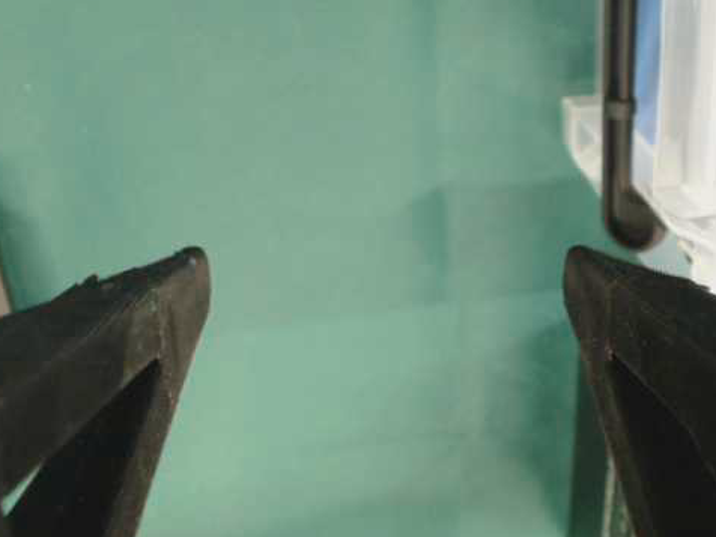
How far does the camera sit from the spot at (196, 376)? Depth: 43.3 cm.
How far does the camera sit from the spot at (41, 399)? Depth: 10.2 cm.
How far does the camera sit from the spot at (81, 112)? Depth: 37.2 cm.
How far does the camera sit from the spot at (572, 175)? Depth: 40.1 cm.
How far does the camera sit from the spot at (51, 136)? Depth: 37.6 cm.
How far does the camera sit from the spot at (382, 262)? Depth: 41.3 cm.
